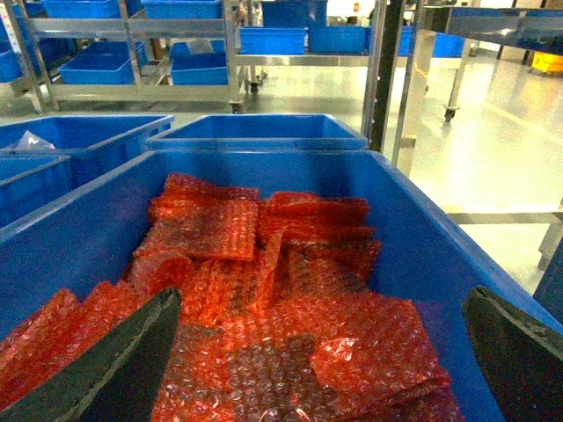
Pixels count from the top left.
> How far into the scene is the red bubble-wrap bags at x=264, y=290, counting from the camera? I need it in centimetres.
Looks like 32.2 cm.
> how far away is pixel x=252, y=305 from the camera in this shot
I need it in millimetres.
Close to 304 mm.
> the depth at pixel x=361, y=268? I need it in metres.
It's 0.449 m away.
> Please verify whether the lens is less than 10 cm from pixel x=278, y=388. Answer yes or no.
No
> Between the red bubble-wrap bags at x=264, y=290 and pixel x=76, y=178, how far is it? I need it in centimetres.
roughly 38.4 cm
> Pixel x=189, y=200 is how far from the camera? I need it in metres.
I'd estimate 0.490 m.
